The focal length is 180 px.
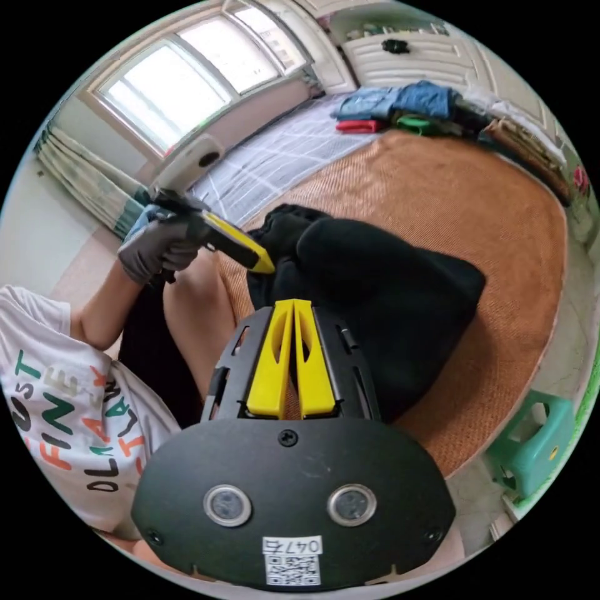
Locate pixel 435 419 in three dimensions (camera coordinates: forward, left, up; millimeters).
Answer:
(147, -161, -141)

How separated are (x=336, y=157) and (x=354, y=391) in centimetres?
67.6

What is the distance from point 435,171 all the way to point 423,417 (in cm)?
52.1

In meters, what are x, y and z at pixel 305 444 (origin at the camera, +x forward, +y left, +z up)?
(0.042, -0.001, -0.042)

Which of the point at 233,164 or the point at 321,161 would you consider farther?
the point at 233,164

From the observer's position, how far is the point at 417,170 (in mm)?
311

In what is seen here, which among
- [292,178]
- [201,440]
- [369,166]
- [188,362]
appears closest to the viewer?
[201,440]

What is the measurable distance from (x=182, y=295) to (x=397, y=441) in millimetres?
354

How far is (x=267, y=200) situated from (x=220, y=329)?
42.8 centimetres

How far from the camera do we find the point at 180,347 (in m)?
0.27

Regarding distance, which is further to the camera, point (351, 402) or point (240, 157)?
point (240, 157)

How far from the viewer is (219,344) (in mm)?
289

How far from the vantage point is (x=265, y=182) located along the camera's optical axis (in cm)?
57.1

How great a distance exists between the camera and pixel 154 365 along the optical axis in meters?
0.24

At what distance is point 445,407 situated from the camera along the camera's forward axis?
0.484ft

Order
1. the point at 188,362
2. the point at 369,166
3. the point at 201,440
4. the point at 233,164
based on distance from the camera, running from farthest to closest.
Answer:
the point at 233,164 > the point at 369,166 > the point at 188,362 > the point at 201,440

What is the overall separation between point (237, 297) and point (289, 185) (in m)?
0.40

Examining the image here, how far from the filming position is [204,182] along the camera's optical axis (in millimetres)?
1107

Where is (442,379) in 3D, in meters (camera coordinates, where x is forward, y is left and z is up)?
(0.163, -0.173, -0.093)

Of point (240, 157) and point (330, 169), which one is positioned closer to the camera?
point (330, 169)

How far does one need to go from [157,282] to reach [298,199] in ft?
1.32

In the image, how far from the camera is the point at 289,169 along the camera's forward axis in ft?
1.80

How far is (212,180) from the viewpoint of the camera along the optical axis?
986mm
